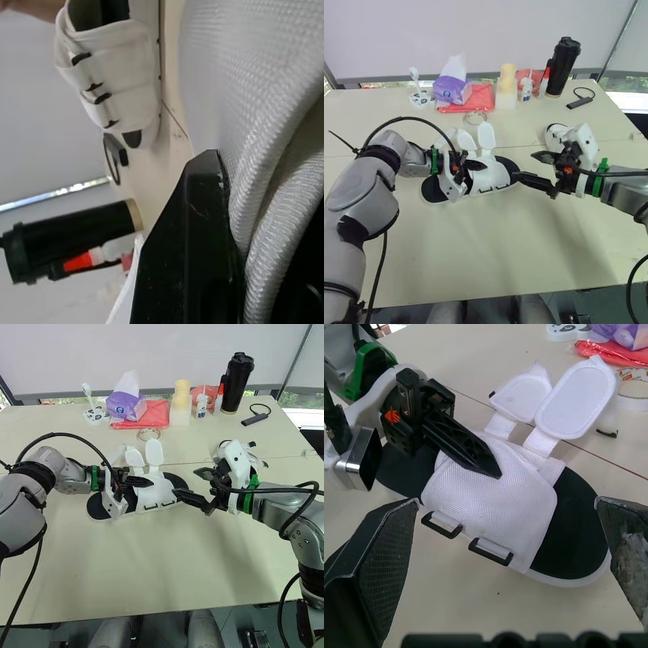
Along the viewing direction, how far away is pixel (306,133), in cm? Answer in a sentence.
The camera is 6 cm from pixel (306,133).

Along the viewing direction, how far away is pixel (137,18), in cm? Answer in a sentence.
The camera is 29 cm from pixel (137,18).

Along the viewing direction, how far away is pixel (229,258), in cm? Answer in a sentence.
The camera is 6 cm from pixel (229,258).

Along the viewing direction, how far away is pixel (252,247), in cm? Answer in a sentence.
The camera is 6 cm from pixel (252,247).

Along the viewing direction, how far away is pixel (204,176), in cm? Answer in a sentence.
The camera is 7 cm from pixel (204,176).

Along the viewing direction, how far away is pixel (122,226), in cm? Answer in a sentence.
The camera is 54 cm from pixel (122,226).

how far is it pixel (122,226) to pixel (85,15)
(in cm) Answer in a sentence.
It's about 29 cm.

